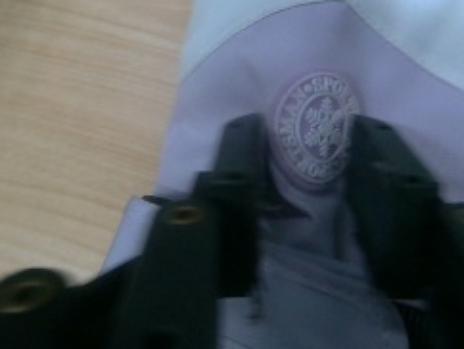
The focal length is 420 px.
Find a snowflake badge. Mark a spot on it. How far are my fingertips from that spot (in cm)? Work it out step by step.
Where the fingertips would meet: pixel (296, 156), depth ≈ 11.2 cm
Snowflake badge: pixel (319, 106), depth ≈ 9.7 cm
Ahead = object depth - fingertip depth = 9.7 - 11.2 = -1.5 cm
Right of the fingertips ≈ 0.4 cm
Down from the fingertips ≈ -1.2 cm
Total distance = √(ahead² + right² + down²) = √((-1.5)² + 0.4² + (-1.2)²) = 2.0 cm
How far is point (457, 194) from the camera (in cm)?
9.8
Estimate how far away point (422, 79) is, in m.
0.102
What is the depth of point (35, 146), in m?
0.194
